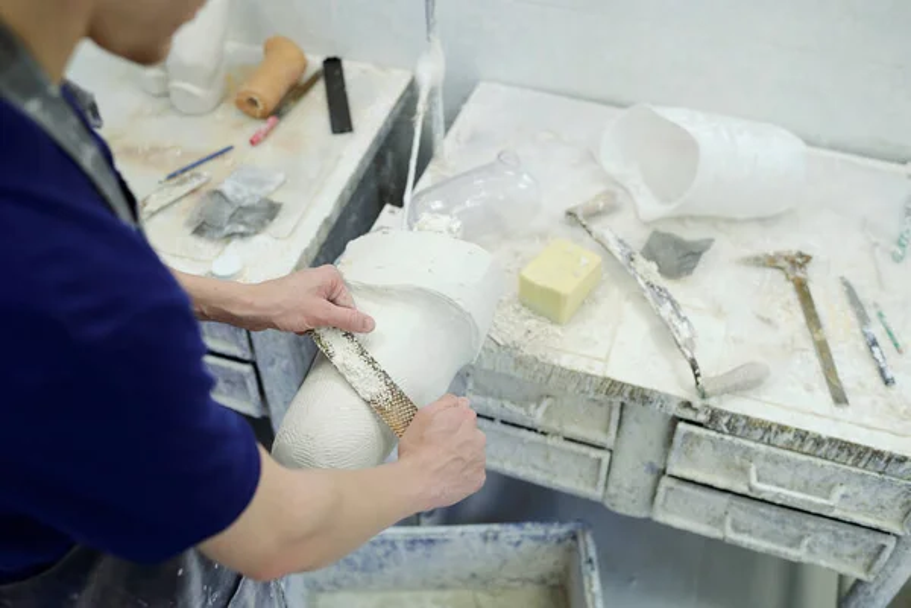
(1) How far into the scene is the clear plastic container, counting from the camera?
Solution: 6.2 ft.
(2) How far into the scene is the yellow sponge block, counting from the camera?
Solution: 5.6 ft.
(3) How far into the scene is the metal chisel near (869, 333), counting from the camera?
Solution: 5.7 ft.
